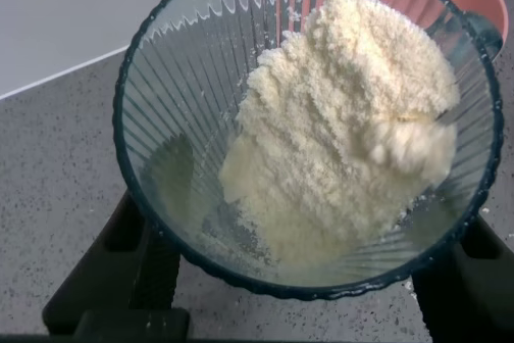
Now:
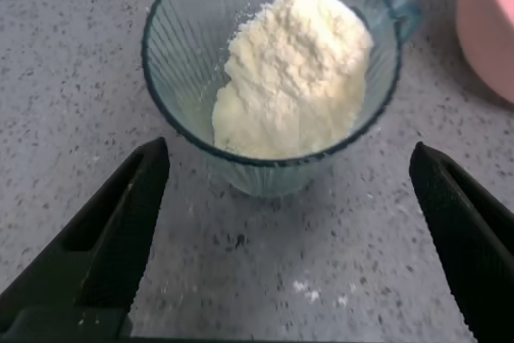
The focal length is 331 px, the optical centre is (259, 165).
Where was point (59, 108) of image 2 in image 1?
[62, 181]
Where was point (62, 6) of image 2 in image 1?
[57, 112]
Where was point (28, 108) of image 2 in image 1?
[41, 186]
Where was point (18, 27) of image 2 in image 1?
[29, 133]
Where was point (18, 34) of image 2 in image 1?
[30, 137]
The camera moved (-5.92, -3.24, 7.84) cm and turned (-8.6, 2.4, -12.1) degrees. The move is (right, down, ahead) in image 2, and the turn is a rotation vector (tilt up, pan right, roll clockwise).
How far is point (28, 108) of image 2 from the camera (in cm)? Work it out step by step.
Same point in image 1: (41, 186)
Lens distortion: small
Without the rotation = (41, 186) rotated by (8.6, -2.4, 12.1) degrees = (24, 87)
Parallax in y = 87 − 108 = -21 px
Pixels from centre = 87 − 165 = -78 px
Depth = (focal length × move down − pixels from centre × move ahead) / parallax = (331 × (-3.24) − (-78) × 7.84) / (-21) = (-1072.44 − (-611.52)) / (-21) = -460.92 / (-21) = 21.9 cm
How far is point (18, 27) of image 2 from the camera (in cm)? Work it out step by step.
Same point in image 1: (29, 133)
Lens distortion: small
Without the rotation = (29, 133) rotated by (8.6, -2.4, 12.1) degrees = (17, 27)
Parallax in x = 17 − 18 = -1 px, too small to triangulate
Depth by eye ≈ 23.1 cm
